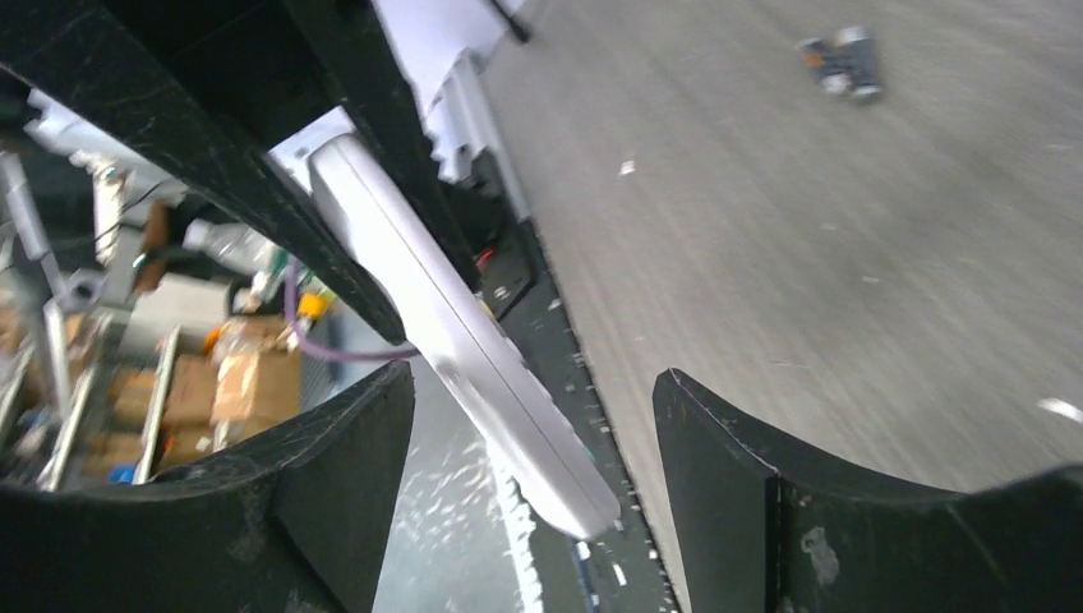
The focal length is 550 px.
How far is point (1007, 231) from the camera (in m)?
0.212
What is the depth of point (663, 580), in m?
0.302
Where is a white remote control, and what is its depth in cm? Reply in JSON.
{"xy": [452, 332], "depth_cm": 13.7}
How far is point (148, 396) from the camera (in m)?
3.499
